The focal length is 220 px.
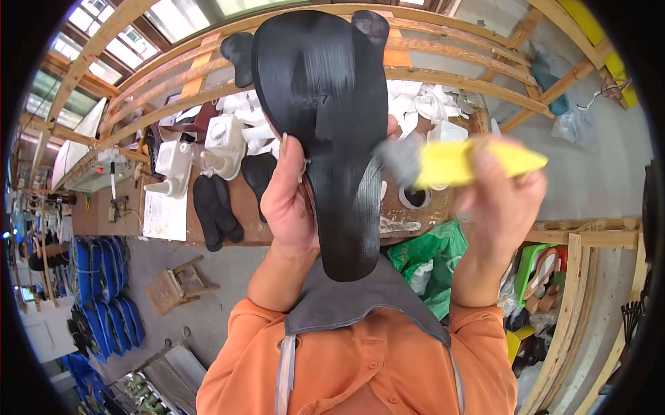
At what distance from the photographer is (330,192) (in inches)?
6.38

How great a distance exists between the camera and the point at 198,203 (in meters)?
0.63

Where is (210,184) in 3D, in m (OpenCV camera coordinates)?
(-0.421, -0.104, 0.651)

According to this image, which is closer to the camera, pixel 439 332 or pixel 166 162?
pixel 439 332

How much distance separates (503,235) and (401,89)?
0.65m

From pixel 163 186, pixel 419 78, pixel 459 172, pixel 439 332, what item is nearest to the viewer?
pixel 459 172

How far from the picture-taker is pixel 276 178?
0.499 feet

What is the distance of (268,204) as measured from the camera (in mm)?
161

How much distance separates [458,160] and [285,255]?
0.19 meters

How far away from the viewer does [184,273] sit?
1.43 metres

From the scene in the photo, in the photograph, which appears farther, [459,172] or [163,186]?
[163,186]

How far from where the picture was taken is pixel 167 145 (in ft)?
1.90

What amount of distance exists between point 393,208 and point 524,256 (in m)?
0.56

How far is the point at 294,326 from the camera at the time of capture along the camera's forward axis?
0.790 ft

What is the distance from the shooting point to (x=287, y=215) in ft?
0.54

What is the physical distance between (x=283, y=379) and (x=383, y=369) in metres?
0.11

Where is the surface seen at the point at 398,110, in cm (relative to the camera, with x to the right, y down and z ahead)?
(22.2, -35.3, 63.8)

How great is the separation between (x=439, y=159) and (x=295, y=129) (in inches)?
4.14

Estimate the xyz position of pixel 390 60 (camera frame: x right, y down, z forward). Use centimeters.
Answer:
(11.6, -30.8, 33.6)

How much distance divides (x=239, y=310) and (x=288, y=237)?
219 mm

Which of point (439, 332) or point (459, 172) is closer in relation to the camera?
point (459, 172)

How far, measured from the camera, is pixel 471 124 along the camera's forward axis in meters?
0.66

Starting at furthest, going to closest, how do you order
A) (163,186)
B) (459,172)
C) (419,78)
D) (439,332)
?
1. (163,186)
2. (419,78)
3. (439,332)
4. (459,172)
